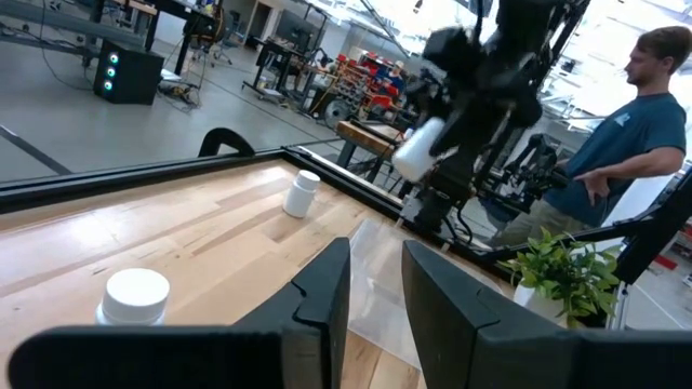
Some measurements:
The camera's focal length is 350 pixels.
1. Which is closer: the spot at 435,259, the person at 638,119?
The spot at 435,259
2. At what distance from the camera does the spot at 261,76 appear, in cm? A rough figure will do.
474 cm
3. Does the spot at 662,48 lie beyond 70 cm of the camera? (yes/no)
Yes
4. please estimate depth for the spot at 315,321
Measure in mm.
60 mm
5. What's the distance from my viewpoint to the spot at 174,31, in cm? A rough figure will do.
387 cm
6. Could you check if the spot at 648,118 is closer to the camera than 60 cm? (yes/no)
No
